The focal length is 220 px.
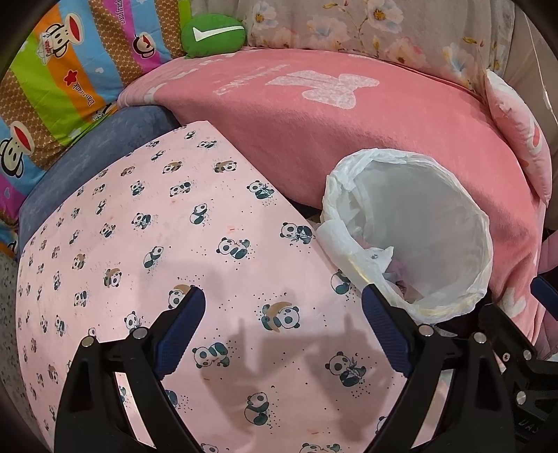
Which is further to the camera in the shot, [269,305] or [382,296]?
[269,305]

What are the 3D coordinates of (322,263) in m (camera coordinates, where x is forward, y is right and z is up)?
(0.209, 0.038, -0.034)

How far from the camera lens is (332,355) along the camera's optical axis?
0.16 metres

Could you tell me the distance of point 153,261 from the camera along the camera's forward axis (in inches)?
8.46

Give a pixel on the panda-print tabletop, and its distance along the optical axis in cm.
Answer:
(157, 216), 25.4 cm

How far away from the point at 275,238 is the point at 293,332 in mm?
99

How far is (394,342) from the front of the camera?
7.1cm

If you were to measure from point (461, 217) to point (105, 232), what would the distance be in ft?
1.79

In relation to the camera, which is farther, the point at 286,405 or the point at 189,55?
the point at 189,55

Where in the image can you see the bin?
(481, 223)

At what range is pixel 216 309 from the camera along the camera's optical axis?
0.610 ft

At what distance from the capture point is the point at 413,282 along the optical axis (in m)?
0.36

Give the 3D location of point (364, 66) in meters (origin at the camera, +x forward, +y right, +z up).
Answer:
(0.524, 0.265, 0.535)

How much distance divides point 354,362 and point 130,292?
244mm

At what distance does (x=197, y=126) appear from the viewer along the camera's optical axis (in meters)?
0.40

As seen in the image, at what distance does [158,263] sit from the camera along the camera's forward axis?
0.702 ft

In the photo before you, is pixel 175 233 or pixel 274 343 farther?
pixel 175 233

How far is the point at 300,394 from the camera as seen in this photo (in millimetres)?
140

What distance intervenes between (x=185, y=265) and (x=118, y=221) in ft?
0.51
